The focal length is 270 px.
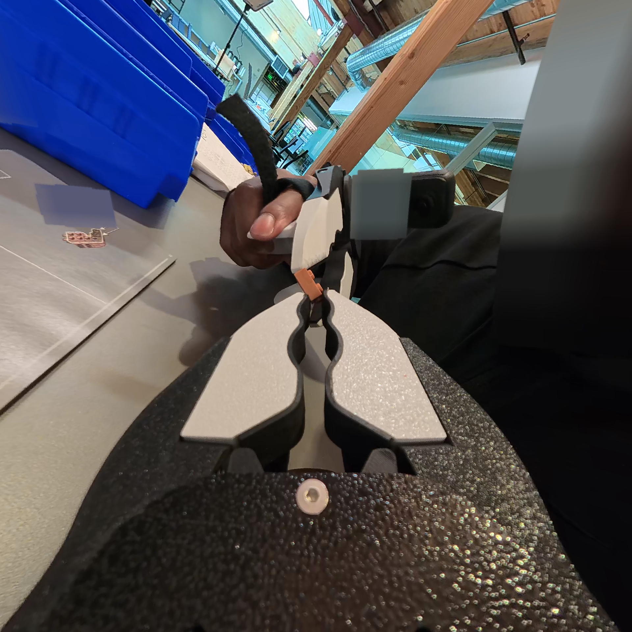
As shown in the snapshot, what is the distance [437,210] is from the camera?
0.22 meters

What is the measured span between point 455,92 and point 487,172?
1255 mm

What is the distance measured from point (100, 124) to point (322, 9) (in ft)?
22.20

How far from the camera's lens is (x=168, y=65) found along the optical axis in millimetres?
337

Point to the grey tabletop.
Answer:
(102, 393)

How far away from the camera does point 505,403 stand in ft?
0.71

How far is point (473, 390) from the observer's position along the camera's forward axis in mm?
238

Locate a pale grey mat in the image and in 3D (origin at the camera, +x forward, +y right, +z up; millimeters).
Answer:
[51,290], at (146, -146, 14)

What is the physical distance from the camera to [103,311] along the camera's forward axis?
0.525 ft

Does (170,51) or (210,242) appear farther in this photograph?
(170,51)

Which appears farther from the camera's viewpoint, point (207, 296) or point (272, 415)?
point (207, 296)

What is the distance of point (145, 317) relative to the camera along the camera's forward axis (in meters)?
0.18

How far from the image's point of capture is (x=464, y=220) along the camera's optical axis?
1.136 feet

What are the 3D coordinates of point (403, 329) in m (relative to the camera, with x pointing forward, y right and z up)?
(0.323, 0.107, -0.016)

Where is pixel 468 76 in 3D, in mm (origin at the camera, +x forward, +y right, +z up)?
(3252, 1875, 2933)

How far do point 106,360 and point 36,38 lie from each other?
221mm

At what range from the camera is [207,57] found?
4.43 m

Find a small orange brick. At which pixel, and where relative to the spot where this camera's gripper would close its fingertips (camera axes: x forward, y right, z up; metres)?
(307, 282), offset (-0.009, -0.003, 0.006)

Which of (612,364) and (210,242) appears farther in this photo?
(210,242)

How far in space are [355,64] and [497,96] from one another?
310.1 cm
